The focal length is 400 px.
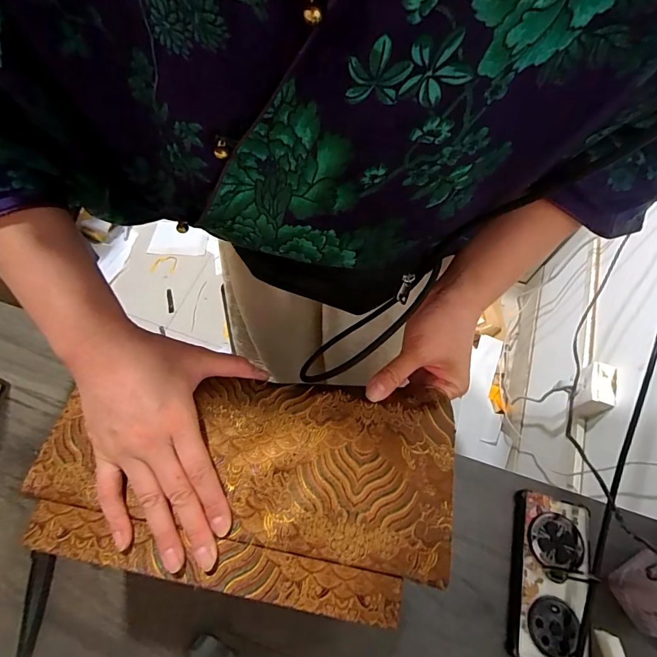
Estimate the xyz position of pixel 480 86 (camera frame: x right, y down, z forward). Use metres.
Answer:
(0.066, -0.105, 0.174)

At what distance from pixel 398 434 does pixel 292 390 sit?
0.094 m

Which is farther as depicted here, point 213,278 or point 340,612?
point 213,278

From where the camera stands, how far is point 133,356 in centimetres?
30.0

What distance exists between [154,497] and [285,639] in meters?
0.250

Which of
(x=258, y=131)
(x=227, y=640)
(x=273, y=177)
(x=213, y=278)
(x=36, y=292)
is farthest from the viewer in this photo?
(x=213, y=278)

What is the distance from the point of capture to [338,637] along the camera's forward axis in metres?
0.420

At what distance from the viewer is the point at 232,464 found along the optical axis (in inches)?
12.33

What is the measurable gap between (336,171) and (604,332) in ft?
2.966

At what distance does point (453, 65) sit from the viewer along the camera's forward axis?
170 mm

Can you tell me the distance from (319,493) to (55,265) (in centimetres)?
25.6

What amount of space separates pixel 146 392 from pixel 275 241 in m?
0.145

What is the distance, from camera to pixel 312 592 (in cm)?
27.7

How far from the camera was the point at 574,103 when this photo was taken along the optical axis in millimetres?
192

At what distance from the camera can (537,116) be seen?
7.78 inches

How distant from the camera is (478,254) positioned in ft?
1.118

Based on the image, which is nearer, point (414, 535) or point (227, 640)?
point (414, 535)

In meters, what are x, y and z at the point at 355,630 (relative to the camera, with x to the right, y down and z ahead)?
(0.028, 0.318, 0.426)

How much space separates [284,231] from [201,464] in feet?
0.575

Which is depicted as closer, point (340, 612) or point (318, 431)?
point (340, 612)

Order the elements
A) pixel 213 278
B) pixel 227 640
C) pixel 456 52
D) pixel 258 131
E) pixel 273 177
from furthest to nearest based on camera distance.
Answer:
1. pixel 213 278
2. pixel 227 640
3. pixel 273 177
4. pixel 258 131
5. pixel 456 52

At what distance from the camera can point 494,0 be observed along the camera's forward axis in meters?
0.148

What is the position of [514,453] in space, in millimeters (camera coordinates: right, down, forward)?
(509, 342, 1103)
